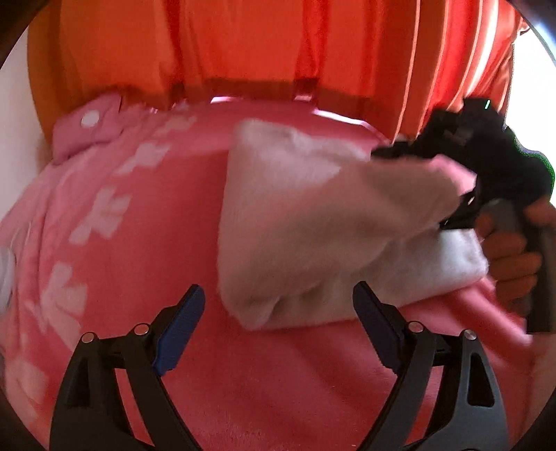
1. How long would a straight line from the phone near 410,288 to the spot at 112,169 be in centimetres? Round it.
I can't spot any phone.
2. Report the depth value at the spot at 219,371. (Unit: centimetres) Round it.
around 14 cm
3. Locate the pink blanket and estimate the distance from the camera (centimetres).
278,381, 14 cm
